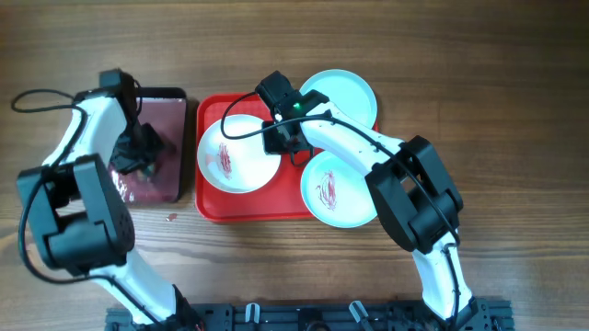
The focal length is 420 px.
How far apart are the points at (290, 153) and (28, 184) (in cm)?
48.1
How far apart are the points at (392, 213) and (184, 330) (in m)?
0.446
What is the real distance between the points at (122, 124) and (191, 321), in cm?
34.9
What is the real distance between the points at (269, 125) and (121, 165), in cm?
29.5
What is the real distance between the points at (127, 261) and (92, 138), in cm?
16.3
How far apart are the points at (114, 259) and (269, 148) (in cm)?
39.2
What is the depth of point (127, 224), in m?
0.519
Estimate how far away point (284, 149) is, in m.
0.840
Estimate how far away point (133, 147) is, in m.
0.774
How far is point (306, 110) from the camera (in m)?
0.655
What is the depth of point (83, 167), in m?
0.472
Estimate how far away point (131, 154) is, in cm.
79.0
